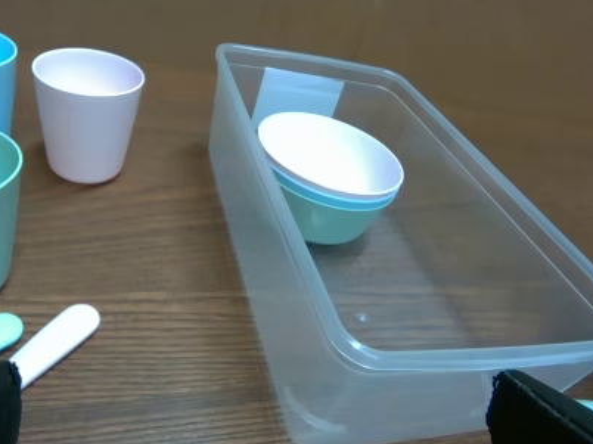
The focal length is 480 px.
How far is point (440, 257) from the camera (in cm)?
38.4
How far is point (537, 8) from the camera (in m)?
0.68
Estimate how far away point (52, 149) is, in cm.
35.4
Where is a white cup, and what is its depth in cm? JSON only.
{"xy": [87, 80], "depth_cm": 37.1}
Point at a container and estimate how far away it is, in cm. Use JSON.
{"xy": [460, 295], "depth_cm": 36.3}
